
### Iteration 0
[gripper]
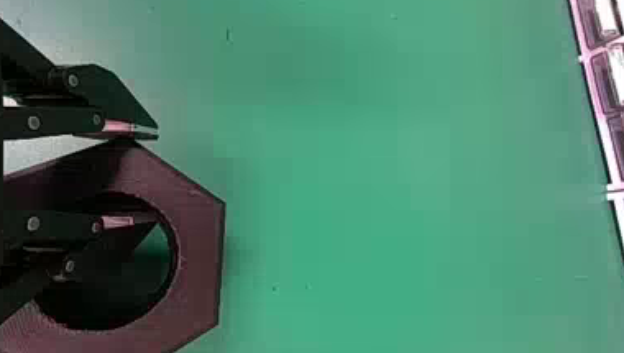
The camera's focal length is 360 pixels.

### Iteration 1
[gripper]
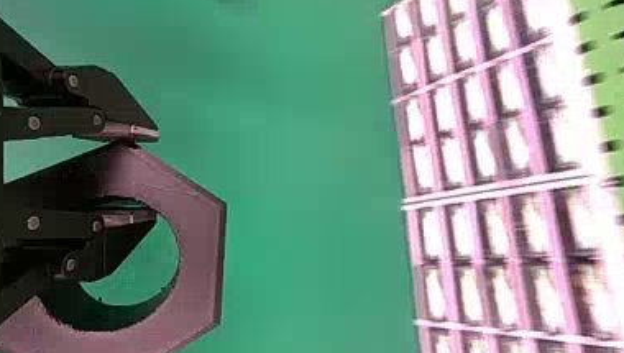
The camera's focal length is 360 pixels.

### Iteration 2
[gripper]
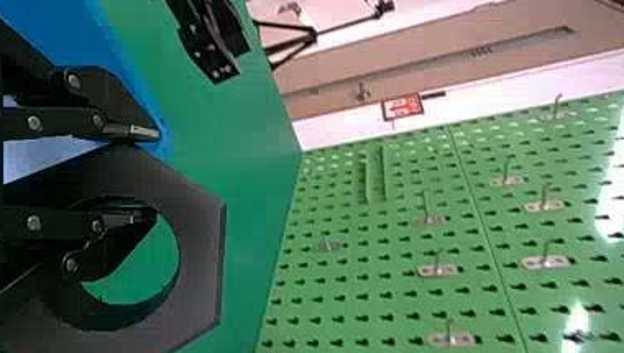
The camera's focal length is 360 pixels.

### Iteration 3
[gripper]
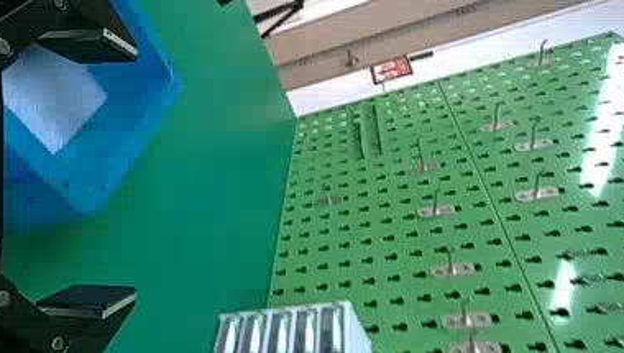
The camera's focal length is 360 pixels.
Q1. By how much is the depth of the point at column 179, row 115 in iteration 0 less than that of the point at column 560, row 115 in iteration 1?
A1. 14.9 centimeters

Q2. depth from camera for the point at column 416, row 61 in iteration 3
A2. 156.2 centimeters

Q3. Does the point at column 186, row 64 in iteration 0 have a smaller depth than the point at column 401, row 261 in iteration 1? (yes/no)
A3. yes

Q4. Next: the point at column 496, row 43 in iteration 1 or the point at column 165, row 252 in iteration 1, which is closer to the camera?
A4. the point at column 165, row 252 in iteration 1

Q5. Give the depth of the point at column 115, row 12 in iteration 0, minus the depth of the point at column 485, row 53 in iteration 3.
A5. -117.5 centimeters

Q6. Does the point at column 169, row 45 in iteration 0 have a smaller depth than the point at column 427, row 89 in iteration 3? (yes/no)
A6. yes

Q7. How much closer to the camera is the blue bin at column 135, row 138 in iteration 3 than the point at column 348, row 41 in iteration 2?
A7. 218.8 centimeters

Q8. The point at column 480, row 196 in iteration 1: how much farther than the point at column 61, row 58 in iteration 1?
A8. 19.7 centimeters

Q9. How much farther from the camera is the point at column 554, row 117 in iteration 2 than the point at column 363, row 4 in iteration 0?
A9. 70.3 centimeters

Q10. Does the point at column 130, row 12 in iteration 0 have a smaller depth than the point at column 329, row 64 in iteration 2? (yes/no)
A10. yes

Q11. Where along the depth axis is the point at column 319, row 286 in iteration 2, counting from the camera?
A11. 81.5 centimeters

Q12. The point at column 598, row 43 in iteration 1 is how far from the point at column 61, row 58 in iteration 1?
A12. 65.4 centimeters

